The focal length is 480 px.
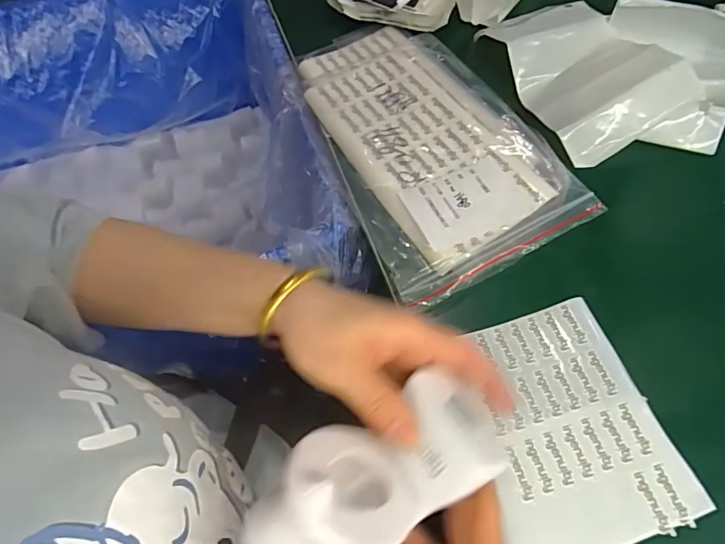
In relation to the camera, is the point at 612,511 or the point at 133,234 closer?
the point at 612,511

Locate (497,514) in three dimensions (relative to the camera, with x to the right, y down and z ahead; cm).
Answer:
(7.2, 12.6, 25.6)

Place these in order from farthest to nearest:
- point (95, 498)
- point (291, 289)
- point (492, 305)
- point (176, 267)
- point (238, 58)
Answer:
point (238, 58) → point (492, 305) → point (176, 267) → point (291, 289) → point (95, 498)

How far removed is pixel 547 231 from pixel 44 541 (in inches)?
14.66

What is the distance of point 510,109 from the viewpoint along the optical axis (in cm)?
47.3

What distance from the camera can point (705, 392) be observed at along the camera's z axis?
371 millimetres

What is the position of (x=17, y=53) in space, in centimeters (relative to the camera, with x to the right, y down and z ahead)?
(-49.0, -31.6, 72.0)

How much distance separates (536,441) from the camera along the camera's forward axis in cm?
34.3

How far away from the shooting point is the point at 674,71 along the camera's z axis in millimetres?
417

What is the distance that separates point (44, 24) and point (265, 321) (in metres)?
0.688

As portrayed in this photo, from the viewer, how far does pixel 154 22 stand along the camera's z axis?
0.718 metres

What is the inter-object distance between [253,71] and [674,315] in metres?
0.630

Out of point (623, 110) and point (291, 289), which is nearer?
point (291, 289)

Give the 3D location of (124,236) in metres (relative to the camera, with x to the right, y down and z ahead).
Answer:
(-0.171, -0.027, 0.367)

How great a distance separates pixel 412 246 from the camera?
430mm

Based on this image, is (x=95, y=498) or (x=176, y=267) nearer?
(x=95, y=498)

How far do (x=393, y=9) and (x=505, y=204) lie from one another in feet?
0.914

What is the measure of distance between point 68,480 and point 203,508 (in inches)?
2.75

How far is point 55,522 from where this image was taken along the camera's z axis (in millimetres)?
212

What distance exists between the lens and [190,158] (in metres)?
0.866

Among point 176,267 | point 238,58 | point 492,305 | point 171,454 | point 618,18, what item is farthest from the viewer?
point 238,58

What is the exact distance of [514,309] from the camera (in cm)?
39.4

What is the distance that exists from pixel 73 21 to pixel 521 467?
82.2 centimetres
